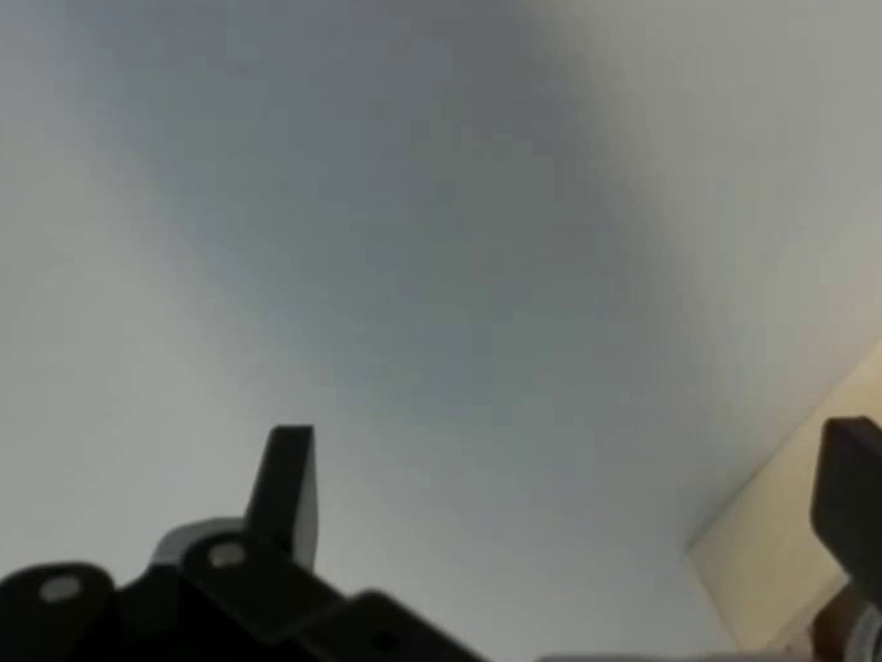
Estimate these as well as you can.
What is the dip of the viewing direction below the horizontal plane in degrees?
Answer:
Approx. 75 degrees.
